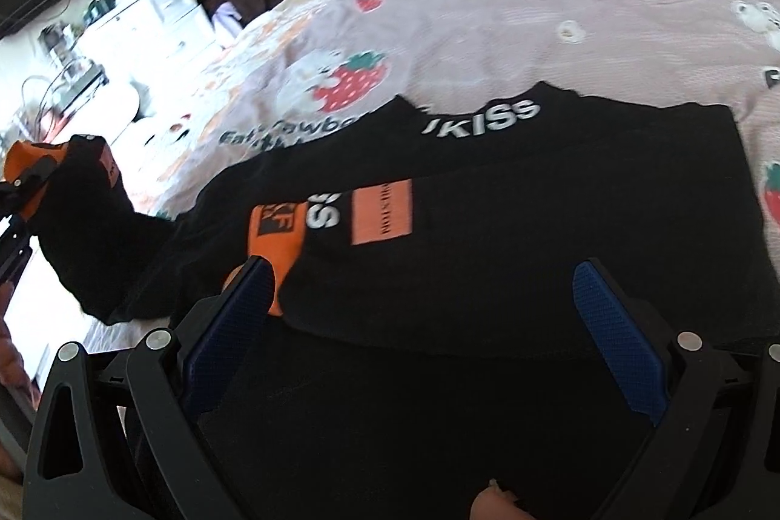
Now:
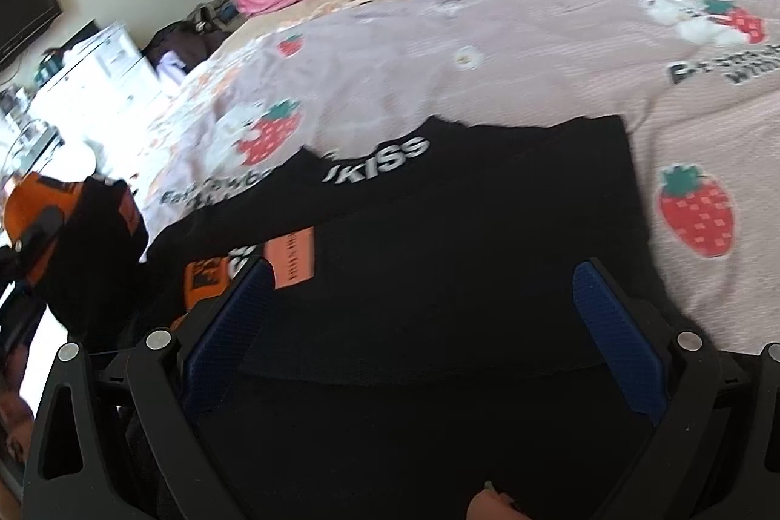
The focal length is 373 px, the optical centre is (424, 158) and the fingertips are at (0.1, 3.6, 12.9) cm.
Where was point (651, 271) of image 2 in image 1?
[767, 255]
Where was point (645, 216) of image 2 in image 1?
[758, 203]
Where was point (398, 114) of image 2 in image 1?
[500, 77]
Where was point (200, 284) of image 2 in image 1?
[267, 230]
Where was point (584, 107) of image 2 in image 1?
[690, 95]
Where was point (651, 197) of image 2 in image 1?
[758, 188]
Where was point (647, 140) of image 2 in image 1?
[748, 135]
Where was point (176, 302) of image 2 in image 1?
[237, 247]
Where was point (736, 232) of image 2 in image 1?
out of view
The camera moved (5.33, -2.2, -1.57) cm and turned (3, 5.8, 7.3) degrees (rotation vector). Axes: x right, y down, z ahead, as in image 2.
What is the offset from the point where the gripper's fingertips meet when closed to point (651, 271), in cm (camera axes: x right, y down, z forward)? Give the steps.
Same point in image 1: (767, 255)
Lens distortion: too large to triangulate
Depth by eye: about 15.8 cm
Right of the camera: about 11.6 cm
Down from the camera: about 5.7 cm
From the fingertips = (right, down, depth) - fingertips = (11.6, 5.7, 15.8) - (0.1, 3.6, 12.9) = (11.5, 2.1, 2.9) cm
If I closed now, would that point be between the fingertips? no
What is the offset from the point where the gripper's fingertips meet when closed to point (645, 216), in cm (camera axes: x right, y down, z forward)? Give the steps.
Same point in image 1: (758, 203)
Lens distortion: too large to triangulate
Depth by eye: about 18.1 cm
Right of the camera: about 12.4 cm
Down from the camera: about 3.2 cm
From the fingertips = (right, down, depth) - fingertips = (12.4, 3.2, 18.1) - (0.1, 3.6, 12.9) = (12.3, -0.4, 5.2) cm
If I closed now, would that point be between the fingertips? no
